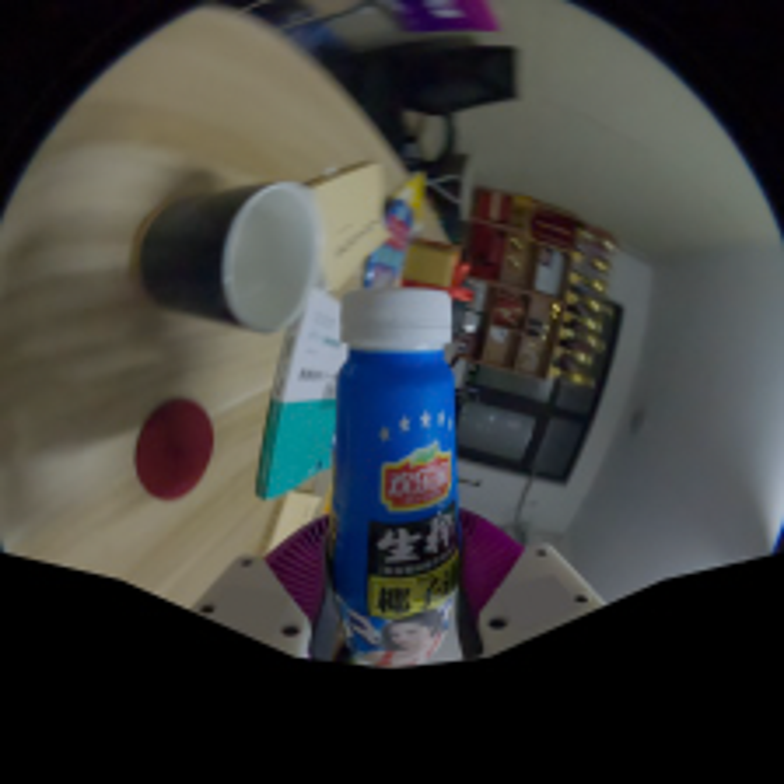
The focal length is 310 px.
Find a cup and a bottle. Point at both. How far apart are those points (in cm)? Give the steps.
Cup: at (246, 257), depth ≈ 11.6 cm
Bottle: at (397, 519), depth ≈ 10.0 cm
Gap in the image plane ≈ 12.4 cm
Depth gap = 11.6 − 10.0 = 1.6 cm
Total distance = √(gap in the image plane² + depth gap²) = √(12.4² + 1.6²) = 12.5 cm
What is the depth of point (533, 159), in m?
1.61
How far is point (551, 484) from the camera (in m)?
3.45
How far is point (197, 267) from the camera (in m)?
0.11
